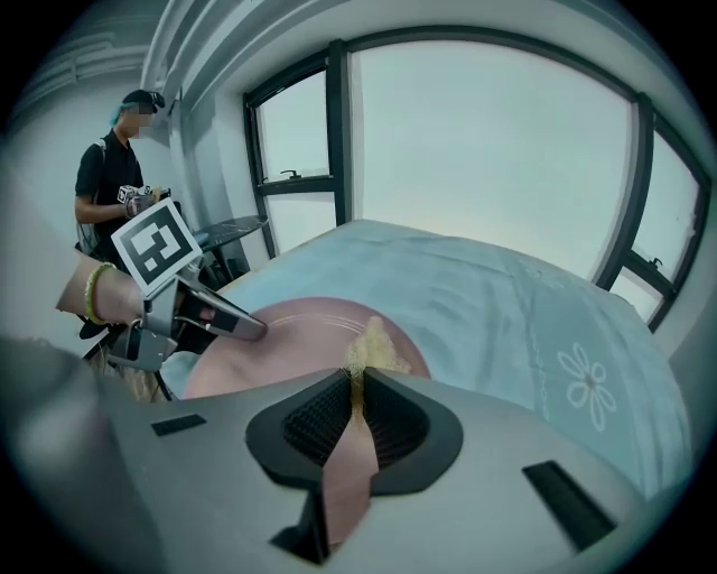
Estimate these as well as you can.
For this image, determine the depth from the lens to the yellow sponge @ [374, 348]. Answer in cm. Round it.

12cm or so.

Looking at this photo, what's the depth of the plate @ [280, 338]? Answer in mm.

Approximately 213mm.

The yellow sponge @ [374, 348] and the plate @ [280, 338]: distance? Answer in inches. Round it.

roughly 6in

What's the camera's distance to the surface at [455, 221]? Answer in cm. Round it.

I'd estimate 81cm.

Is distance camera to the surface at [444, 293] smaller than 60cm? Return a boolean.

true

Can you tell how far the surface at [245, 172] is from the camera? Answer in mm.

1136mm or so.

